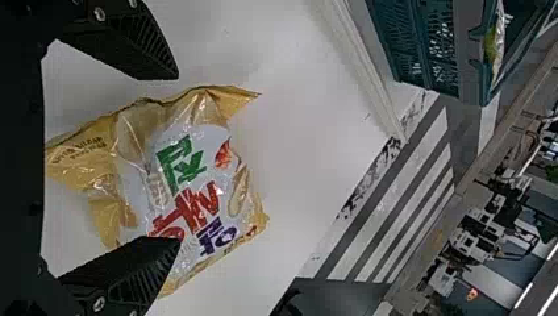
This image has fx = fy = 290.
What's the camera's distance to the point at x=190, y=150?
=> 24cm.
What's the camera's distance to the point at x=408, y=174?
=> 328cm.
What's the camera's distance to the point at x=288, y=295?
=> 259cm.
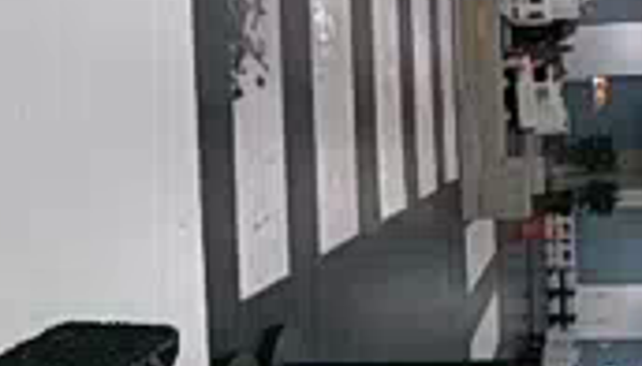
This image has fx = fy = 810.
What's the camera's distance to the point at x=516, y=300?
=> 1087cm.
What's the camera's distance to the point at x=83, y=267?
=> 57cm.
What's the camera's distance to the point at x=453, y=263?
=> 627cm.
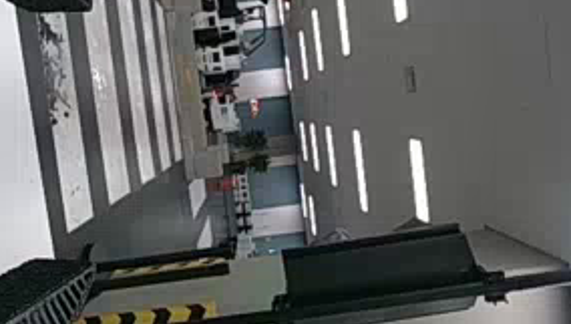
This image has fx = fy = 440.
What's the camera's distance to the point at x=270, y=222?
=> 1458cm.
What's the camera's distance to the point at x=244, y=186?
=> 1450cm.
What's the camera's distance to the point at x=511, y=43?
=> 265cm.
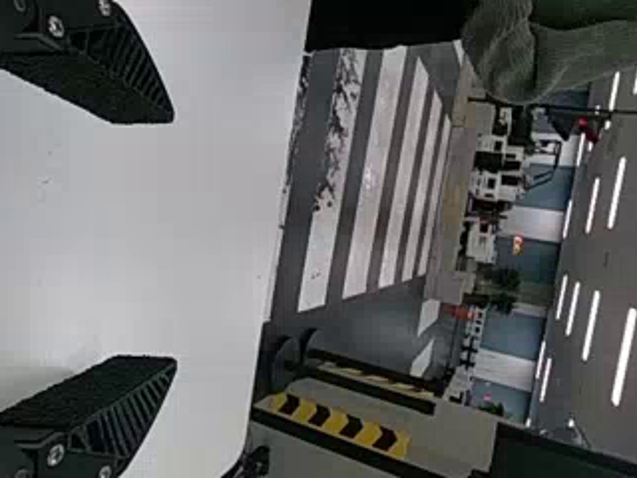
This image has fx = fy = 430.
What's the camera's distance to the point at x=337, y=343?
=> 337cm.
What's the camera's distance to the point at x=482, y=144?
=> 868cm.
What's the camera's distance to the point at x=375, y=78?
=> 311cm.
